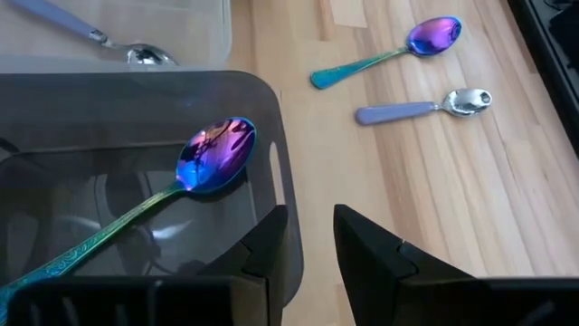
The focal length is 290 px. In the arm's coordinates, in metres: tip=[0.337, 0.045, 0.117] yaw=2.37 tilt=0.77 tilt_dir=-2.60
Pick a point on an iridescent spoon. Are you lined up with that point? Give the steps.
Iridescent spoon: at (215, 155)
Going straight down, the gripper lands at: (261, 250)
Error right in the image ≈ -0.040 m
Error up in the image ≈ 0.057 m
Image right, in the arm's axes = (cos(yaw), sin(yaw)) = (cos(2.37), sin(2.37)) = (-0.717, 0.697)
Image up, in the arm's axes = (-sin(yaw), cos(yaw)) = (-0.697, -0.717)
Move = error right × image right + error up × image up = -0.040 × (-0.717, 0.697) + 0.057 × (-0.697, -0.717) = (-0.011, -0.069) m
Target = tip + move = (0.337, 0.045) + (-0.011, -0.069) = (0.326, -0.024) m
Length of the move = √((-0.011)² + (-0.069)²) = 0.070 m
Lined up (within 0.02 m)? 0.070 ≥ 0.02, so no
